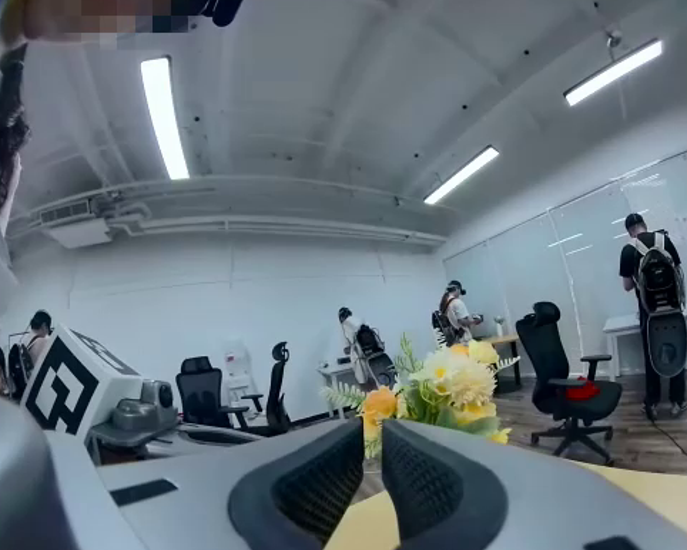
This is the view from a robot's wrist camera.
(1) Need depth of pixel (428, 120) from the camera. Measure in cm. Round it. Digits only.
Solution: 279
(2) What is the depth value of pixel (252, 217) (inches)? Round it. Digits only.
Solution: 111
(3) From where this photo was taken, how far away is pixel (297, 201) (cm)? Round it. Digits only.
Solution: 358
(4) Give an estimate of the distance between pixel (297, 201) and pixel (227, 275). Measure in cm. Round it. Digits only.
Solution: 162
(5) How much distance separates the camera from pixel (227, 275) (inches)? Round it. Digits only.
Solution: 119
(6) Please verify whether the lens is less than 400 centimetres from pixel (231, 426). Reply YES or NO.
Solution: YES
